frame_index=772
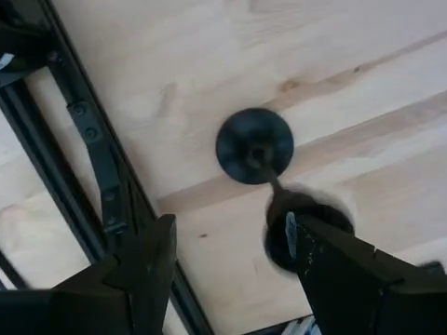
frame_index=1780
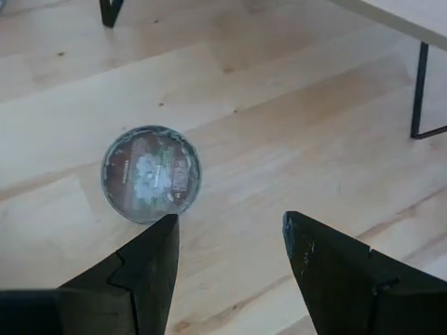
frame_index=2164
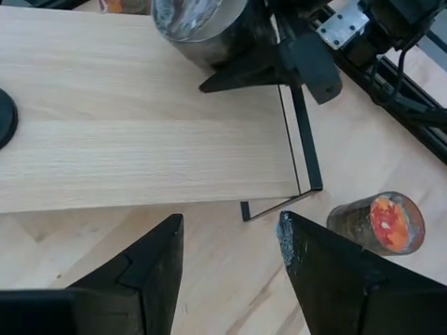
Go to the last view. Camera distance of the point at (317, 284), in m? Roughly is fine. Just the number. 0.08
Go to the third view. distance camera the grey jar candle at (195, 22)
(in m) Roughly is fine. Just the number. 0.22
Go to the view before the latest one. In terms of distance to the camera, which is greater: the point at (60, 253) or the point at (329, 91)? point at (329, 91)
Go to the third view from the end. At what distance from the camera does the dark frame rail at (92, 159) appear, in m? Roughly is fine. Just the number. 0.26
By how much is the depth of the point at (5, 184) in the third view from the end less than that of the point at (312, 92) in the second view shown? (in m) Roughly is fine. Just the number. 0.09
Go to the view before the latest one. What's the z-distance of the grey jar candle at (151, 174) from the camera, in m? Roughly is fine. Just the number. 0.23
